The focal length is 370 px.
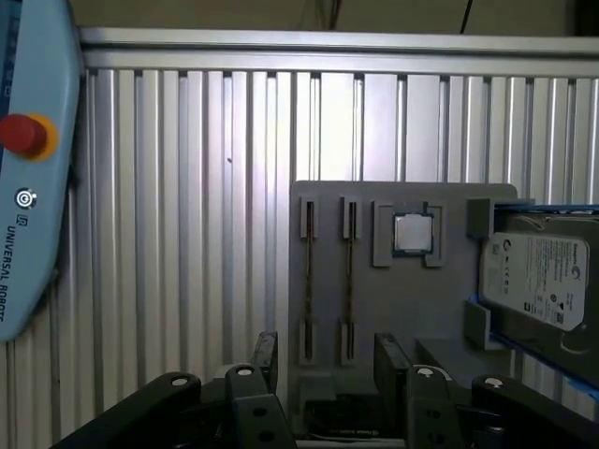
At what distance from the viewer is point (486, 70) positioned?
0.34 m

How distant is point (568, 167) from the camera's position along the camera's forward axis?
0.34m

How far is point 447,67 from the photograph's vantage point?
0.34 metres

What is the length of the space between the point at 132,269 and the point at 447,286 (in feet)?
0.94

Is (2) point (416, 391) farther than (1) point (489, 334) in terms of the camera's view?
No

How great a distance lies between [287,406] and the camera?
1.126ft

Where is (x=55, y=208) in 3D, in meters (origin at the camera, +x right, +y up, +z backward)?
(-0.198, 0.017, -0.298)

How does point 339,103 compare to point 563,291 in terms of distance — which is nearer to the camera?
point 563,291

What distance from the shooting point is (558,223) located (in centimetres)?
23.8

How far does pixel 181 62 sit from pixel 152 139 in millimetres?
74

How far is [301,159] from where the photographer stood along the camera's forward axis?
336 millimetres

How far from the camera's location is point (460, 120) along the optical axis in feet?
1.11

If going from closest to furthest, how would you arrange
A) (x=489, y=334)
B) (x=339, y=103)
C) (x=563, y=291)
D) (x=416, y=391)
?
1. (x=416, y=391)
2. (x=563, y=291)
3. (x=489, y=334)
4. (x=339, y=103)

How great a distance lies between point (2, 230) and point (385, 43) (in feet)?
1.19

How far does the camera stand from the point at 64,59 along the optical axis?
0.951ft

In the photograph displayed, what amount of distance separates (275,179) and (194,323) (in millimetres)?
152

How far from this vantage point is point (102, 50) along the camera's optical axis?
1.081ft

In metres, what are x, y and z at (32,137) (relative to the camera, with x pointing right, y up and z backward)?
(-0.201, 0.069, -0.274)

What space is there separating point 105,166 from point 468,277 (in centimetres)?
34.5

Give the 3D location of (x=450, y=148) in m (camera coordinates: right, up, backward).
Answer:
(0.138, 0.074, -0.338)

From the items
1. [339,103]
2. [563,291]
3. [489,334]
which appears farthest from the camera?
[339,103]

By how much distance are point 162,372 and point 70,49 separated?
0.29 metres
